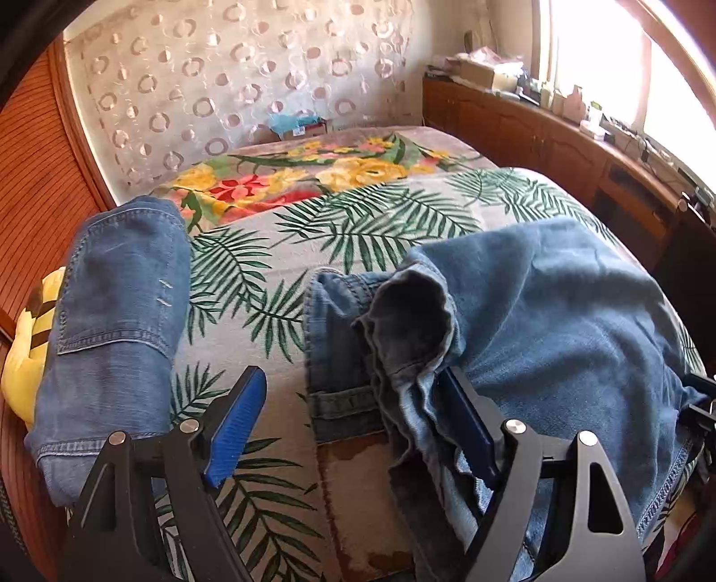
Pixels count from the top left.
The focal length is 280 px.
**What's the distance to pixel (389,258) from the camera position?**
0.222 meters

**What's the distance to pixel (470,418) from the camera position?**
0.077 meters

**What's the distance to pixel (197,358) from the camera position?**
0.172 meters

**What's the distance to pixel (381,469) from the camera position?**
0.102 meters

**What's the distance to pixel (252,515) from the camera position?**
0.109 meters

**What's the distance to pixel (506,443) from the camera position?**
0.063 meters

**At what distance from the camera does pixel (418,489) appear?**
0.092 meters

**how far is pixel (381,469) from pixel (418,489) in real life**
0.019 meters

